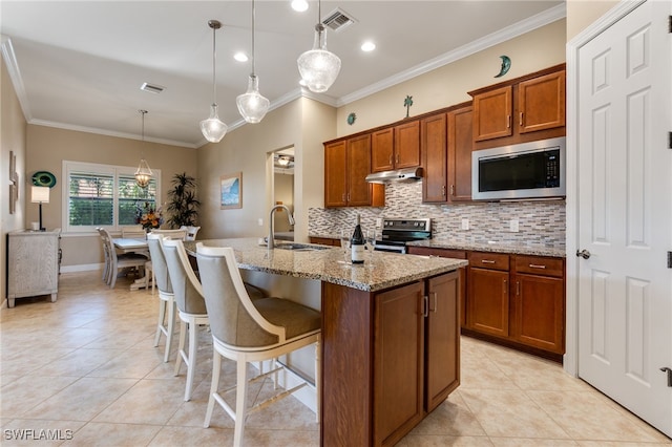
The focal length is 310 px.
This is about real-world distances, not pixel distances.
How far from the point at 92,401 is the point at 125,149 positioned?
260 inches

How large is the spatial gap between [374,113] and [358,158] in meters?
0.76

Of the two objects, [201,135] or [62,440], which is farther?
[201,135]

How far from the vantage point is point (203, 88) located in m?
4.61

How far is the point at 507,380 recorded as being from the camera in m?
2.23

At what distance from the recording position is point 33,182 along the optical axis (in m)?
5.92

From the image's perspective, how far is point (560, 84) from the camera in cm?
251

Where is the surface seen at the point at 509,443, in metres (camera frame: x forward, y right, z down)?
(1.60, 0.90, 1.14)

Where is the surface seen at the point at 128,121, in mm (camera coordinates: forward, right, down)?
(6066, -4057, -2003)

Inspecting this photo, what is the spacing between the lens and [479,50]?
341cm

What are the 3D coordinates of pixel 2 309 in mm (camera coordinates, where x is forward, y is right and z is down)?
(3754, -4036, 1036)

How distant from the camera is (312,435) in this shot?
1.65 meters

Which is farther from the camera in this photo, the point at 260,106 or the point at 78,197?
the point at 78,197

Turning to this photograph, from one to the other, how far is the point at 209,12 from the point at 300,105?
1892mm

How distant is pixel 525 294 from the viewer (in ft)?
8.41

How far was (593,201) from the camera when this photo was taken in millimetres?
2111

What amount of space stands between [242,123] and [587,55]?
5.29 m

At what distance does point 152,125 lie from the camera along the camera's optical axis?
20.8ft

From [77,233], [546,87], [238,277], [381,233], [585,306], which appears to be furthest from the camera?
[77,233]

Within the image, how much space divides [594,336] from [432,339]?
1.33 metres

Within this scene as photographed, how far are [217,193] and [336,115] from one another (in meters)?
3.34

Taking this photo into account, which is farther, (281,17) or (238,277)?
(281,17)

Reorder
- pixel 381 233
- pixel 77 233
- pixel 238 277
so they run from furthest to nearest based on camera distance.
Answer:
1. pixel 77 233
2. pixel 381 233
3. pixel 238 277
